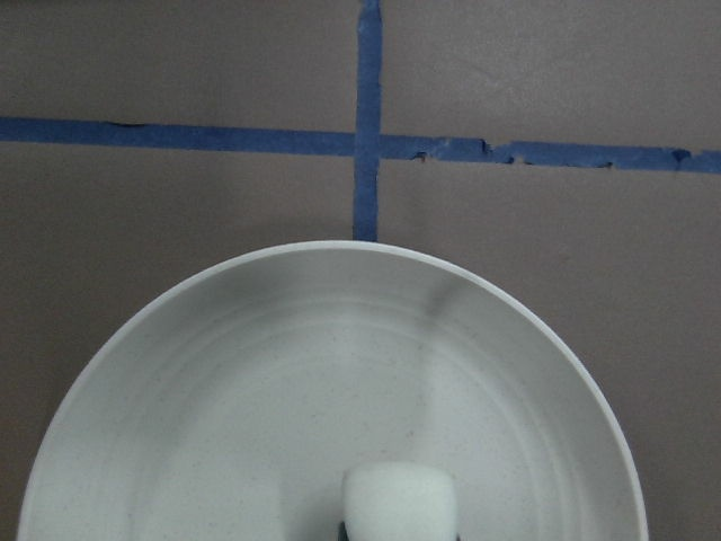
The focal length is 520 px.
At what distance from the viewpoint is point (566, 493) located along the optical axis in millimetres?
188

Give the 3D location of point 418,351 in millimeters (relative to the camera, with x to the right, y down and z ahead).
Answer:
(22, 29, 196)

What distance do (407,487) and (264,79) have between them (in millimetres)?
162

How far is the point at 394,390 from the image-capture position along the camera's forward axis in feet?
0.641

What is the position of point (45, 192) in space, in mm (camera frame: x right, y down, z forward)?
(-123, -32, 203)

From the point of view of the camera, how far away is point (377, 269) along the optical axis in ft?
0.605

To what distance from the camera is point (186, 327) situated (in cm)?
18.3

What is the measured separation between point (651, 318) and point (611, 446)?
0.059m

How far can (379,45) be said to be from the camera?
21.6cm

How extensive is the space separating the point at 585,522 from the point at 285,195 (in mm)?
162

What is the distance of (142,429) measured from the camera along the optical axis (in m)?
0.185

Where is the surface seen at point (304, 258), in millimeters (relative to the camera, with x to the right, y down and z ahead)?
(-19, -5, 180)

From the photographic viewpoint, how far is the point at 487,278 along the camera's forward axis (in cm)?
20.6

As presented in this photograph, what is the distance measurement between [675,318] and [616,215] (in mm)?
46

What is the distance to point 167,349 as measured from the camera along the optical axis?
7.20 inches

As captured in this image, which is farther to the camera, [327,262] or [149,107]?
[149,107]

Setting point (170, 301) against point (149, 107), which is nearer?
point (170, 301)

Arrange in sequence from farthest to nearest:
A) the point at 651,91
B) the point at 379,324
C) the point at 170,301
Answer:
1. the point at 651,91
2. the point at 379,324
3. the point at 170,301

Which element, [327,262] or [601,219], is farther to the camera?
[601,219]

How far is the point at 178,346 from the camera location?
0.184 metres

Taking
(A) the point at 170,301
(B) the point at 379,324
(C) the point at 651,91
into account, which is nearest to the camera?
(A) the point at 170,301

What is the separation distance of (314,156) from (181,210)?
0.184 ft

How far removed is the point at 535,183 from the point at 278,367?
0.125 metres
